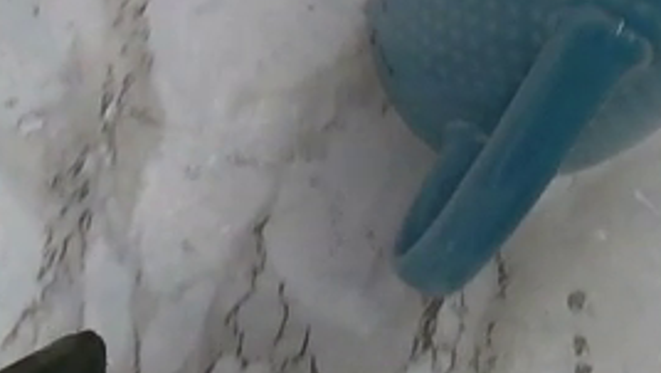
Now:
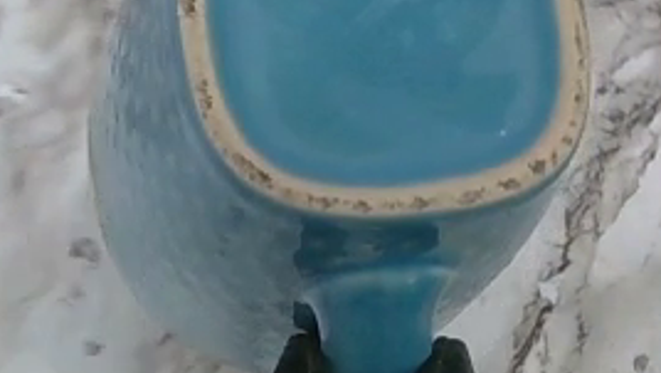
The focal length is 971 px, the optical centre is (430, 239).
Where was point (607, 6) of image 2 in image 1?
out of view
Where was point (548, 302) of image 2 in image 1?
hidden
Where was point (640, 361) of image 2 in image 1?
[575, 299]
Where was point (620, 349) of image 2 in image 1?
[550, 288]
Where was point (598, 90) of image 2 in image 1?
out of view
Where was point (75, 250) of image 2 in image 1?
out of view
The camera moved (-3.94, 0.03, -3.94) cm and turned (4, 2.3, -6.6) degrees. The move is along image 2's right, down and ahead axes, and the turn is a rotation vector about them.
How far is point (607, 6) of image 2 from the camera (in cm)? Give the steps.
Match in image 1: out of view, so can't triangulate
Depth by eye ≈ 31.3 cm
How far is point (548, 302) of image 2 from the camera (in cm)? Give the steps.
Match in image 1: hidden, so can't triangulate
Depth by eye ≈ 29.4 cm
